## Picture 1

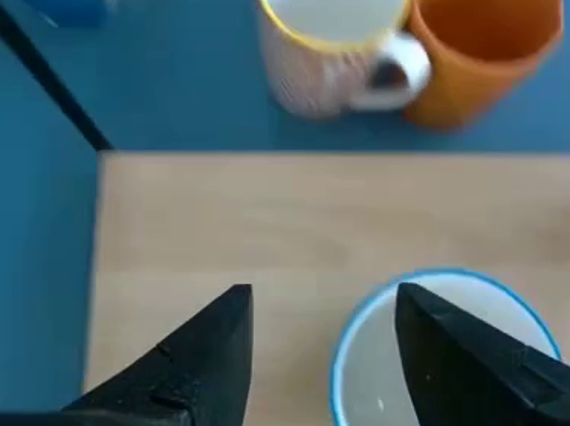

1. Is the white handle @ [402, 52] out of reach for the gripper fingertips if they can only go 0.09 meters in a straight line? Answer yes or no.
yes
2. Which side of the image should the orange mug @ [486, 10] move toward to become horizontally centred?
left
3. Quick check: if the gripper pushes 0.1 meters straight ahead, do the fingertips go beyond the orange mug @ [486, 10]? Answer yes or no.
no
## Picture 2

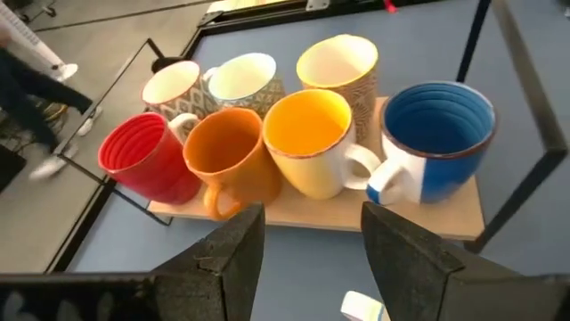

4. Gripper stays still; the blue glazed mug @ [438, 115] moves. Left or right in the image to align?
left
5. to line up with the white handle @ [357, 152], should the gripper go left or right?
right
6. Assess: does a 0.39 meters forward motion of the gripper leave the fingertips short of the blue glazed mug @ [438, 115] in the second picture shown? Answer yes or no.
no
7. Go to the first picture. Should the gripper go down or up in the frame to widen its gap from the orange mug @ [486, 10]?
down
